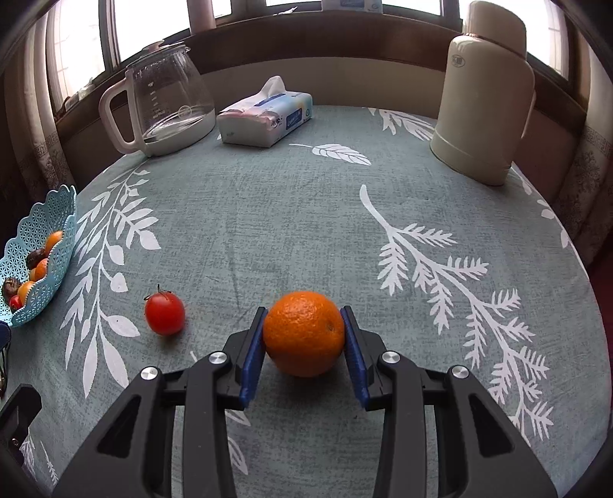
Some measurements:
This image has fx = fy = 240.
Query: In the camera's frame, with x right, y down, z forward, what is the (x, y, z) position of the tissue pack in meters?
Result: -0.050, -0.166, 0.257
